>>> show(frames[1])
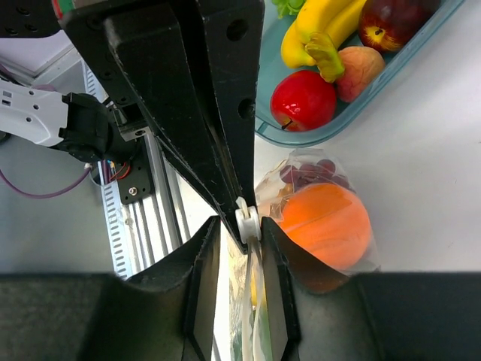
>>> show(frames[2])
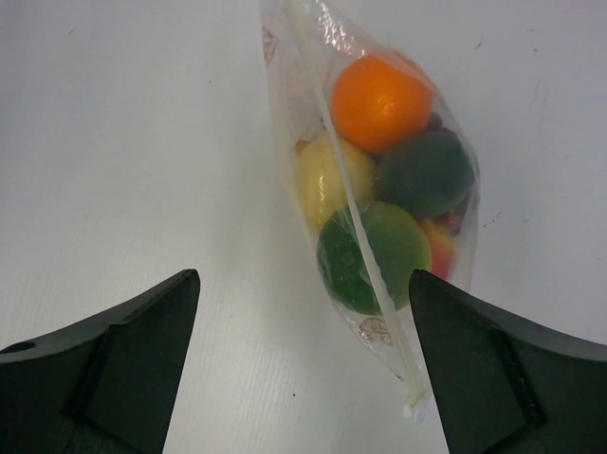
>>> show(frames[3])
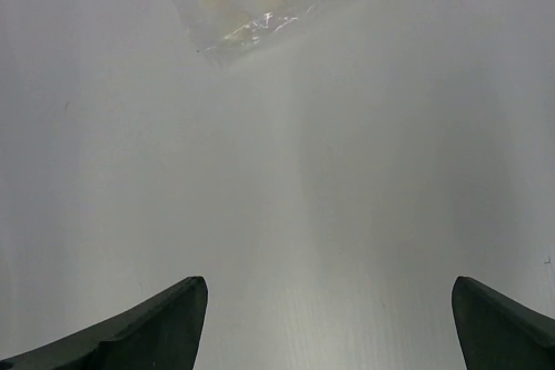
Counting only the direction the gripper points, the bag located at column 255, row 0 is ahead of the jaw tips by 29 cm.
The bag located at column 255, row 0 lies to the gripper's left.
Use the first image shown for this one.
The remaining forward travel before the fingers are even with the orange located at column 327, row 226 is 5 cm.
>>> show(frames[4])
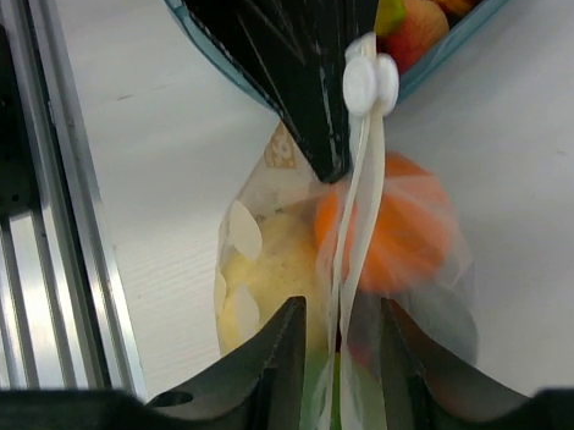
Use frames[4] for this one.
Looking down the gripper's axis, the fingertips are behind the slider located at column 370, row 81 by 3 cm.
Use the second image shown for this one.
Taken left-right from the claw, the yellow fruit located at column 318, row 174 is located 1 cm to the right.
